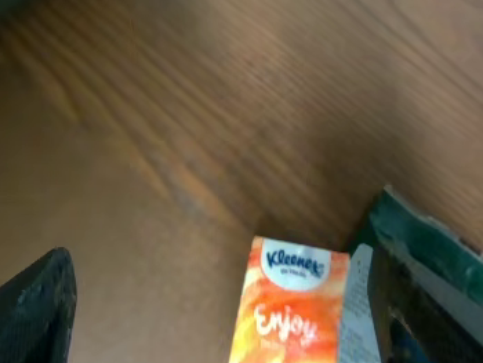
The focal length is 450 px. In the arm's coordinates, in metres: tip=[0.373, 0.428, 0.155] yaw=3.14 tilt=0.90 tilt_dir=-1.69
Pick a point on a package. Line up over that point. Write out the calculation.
Package: pixel (305, 329)
Spot straight below the gripper: (169, 322)
Offset right in the image ≈ 0.064 m
Offset up in the image ≈ -0.003 m
Image right, in the arm's axes = (cos(yaw), sin(yaw)) = (cos(3.14), sin(3.14)) = (-1.000, 0.002)
Image up, in the arm's axes = (-sin(yaw), cos(yaw)) = (-0.002, -1.000)
Move = offset right × image right + offset up × image up = 0.064 × (-1.000, 0.002) + (-0.003) × (-0.002, -1.000) = (-0.064, 0.003) m
Goal = tip + move = (0.373, 0.428) + (-0.064, 0.003) = (0.309, 0.431) m
Length of the move = √((-0.064)² + 0.003²) = 0.064 m
Lined up before moving (within 0.02 m)? 0.064 ≥ 0.02, so no
